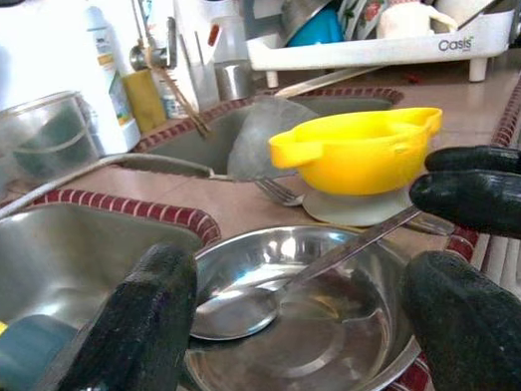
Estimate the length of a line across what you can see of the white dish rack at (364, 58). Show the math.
Physical size ≈ 45.3 cm
Opposite edges: (254, 69), (507, 44)
Size in pixels = sqrt((507 - 254)^2 + (69 - 44)^2) = 254 px
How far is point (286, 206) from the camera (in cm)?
36.2
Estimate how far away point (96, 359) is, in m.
0.060
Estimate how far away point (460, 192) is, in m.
0.188
